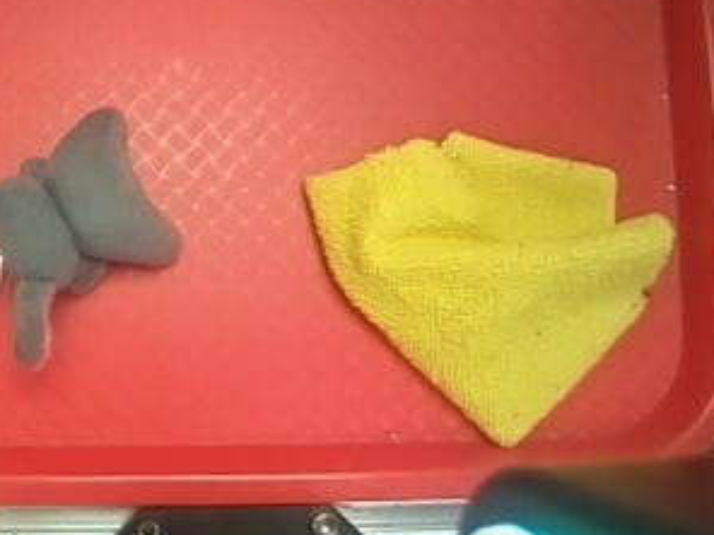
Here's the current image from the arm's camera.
Find the depth of the surface at (317, 222).
Answer: 11.6in
Say the depth of the surface at (580, 275).
Answer: 12.1in
Depth to the surface at (112, 73), please.
Answer: 11.1in
Tell me the distance from the camera to the surface at (681, 379).
Answer: 12.7in
Find the distance between the surface at (353, 456) and the camera.
Answer: 11.3in
